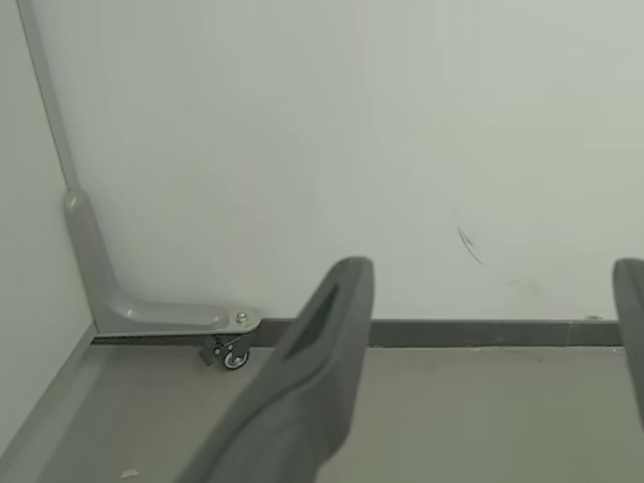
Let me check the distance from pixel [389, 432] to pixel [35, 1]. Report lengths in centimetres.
65.6cm

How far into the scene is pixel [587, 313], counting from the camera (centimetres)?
86.6cm

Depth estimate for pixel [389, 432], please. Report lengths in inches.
31.3in

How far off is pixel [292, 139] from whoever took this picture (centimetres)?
81.0cm

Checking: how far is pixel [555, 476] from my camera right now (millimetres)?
700mm

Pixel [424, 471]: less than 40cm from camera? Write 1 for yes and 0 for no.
0

